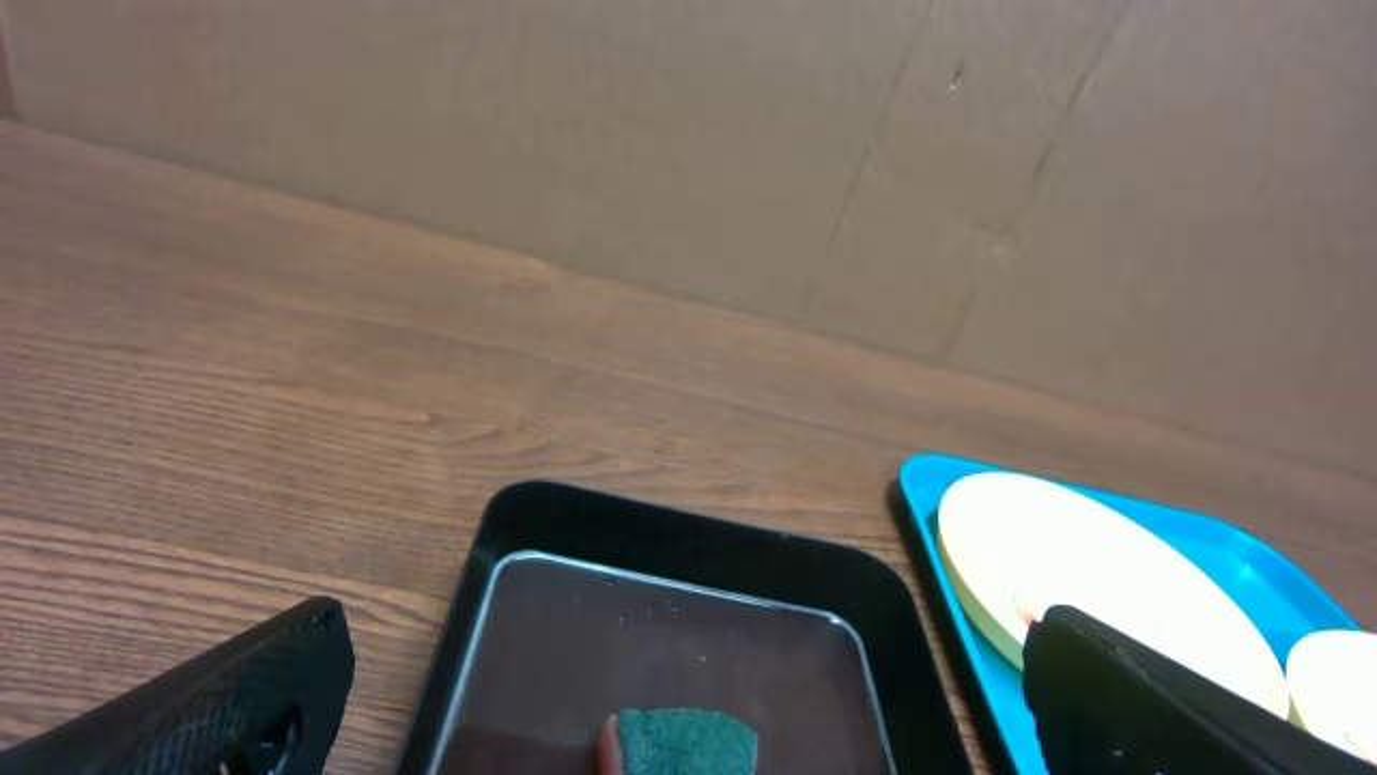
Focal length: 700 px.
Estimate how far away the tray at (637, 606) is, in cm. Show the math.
Real size: about 19.6 cm
Edge pixels: (444, 628), (919, 628)
Size in pixels = 919 - 444 = 475 px
Distance from the camera = focal length * real size / size in pixels = 700 * 19.6 / 475 = 28.9 cm
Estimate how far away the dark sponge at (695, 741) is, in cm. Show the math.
Real size: about 4.7 cm
Edge pixels: (620, 741), (756, 741)
Size in pixels = 756 - 620 = 136 px
Distance from the camera = focal length * real size / size in pixels = 700 * 4.7 / 136 = 24.2 cm
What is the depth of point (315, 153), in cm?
56.2
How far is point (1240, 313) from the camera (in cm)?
64.1
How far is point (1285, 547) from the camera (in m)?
0.54
